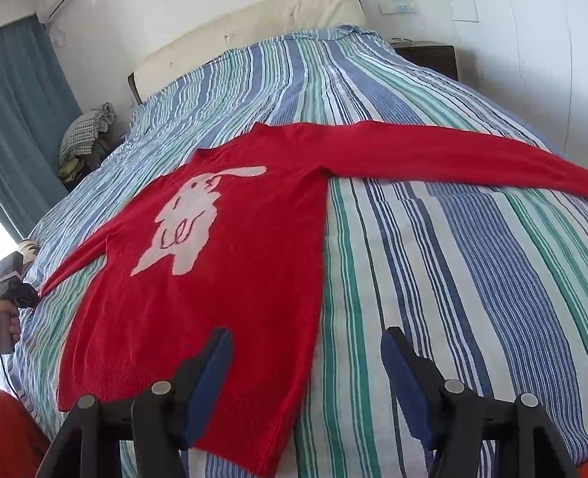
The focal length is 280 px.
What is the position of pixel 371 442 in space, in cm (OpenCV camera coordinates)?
(4.1, 11.0, 11.5)

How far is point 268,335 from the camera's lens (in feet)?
0.602

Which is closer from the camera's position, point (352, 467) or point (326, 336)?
point (352, 467)

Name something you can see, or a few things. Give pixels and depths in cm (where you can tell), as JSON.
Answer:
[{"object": "red sweater", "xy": [230, 266], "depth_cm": 24.3}, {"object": "striped bed", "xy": [458, 275], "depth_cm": 16.9}, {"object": "headboard", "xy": [256, 24]}]

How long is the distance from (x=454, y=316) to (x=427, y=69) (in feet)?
2.414

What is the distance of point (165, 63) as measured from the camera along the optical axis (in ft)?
4.783

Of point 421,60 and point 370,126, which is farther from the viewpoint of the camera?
point 421,60

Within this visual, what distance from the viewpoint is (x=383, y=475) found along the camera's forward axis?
98 mm

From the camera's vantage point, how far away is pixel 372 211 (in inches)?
9.76

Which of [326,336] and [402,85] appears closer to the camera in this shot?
[326,336]

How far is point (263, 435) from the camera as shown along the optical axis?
13.2 centimetres

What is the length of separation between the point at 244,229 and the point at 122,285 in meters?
0.173

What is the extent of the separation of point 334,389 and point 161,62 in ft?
6.881

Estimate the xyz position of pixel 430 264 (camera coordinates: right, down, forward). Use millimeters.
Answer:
(100, 17, 184)

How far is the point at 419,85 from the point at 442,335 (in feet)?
1.669

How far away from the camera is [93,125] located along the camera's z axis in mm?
1685

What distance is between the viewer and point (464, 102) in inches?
13.36

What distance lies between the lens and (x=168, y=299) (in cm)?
24.0
